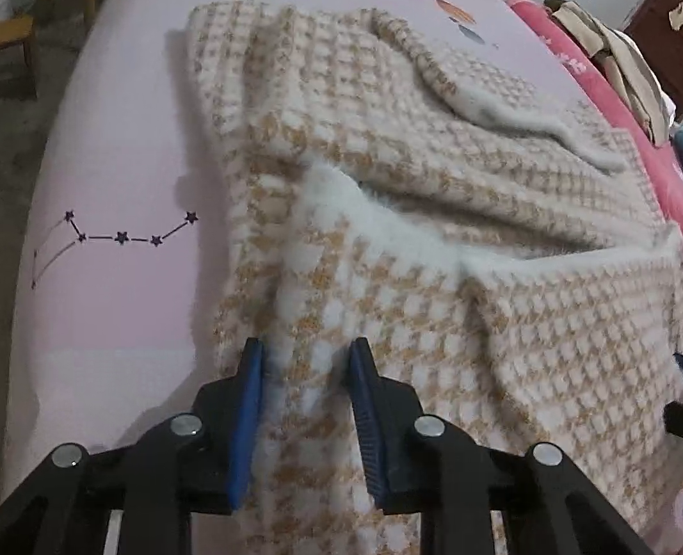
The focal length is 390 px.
depth of the point at 518,468:
71 millimeters
distance camera to the point at 300,422:
103 millimeters
distance from the point at 300,422 to the point at 77,364:
79 millimeters
